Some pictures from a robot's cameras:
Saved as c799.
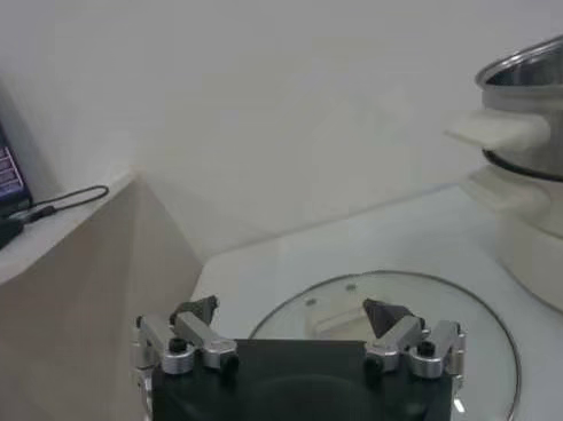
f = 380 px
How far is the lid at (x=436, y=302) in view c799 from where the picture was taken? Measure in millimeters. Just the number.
422
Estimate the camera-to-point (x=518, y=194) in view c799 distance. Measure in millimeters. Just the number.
318
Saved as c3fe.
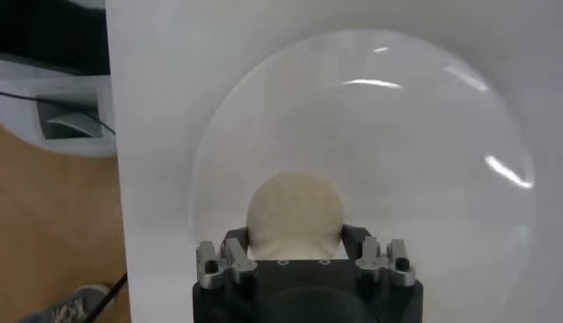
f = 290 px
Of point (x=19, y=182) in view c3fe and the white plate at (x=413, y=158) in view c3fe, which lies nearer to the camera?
white plate at (x=413, y=158) in view c3fe
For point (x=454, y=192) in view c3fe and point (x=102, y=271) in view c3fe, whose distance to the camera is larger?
point (x=102, y=271) in view c3fe
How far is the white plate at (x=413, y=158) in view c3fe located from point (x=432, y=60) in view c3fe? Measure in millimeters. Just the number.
88
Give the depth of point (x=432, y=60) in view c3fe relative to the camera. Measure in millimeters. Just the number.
250
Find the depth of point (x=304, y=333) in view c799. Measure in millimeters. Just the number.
434
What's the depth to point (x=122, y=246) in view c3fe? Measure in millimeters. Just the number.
1053
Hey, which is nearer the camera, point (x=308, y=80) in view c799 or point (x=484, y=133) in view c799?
point (x=484, y=133) in view c799
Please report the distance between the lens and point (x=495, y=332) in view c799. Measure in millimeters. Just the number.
360
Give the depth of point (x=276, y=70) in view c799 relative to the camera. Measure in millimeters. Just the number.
605
